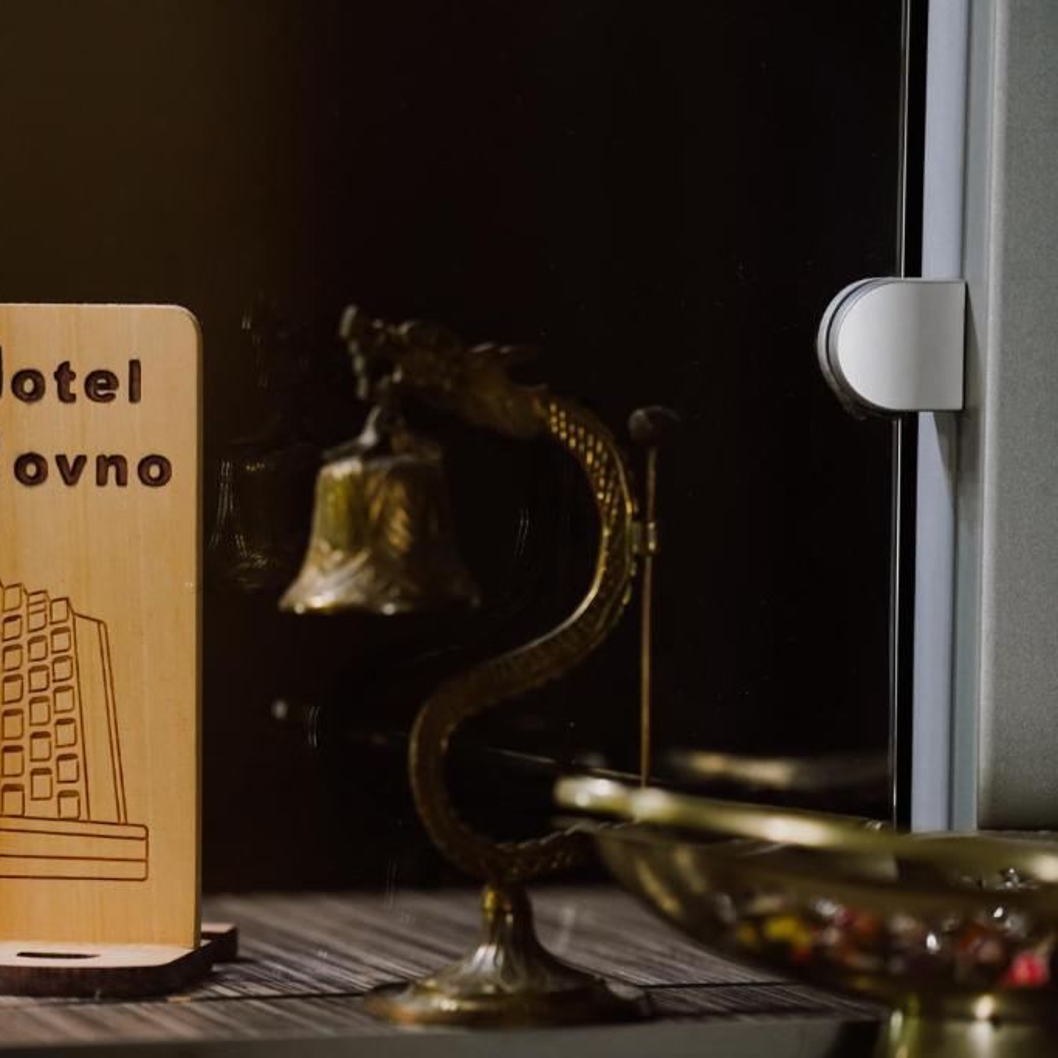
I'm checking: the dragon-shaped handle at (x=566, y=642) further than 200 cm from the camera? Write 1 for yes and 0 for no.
0
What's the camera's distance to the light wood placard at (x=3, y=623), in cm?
approx. 74.0 cm
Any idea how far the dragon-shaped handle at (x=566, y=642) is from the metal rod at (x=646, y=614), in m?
approx. 0.073 m
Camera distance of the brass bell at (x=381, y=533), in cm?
approx. 74.9 cm
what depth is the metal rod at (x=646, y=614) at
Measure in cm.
approx. 80.5 cm
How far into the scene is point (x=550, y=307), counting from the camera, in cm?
approx. 80.5 cm
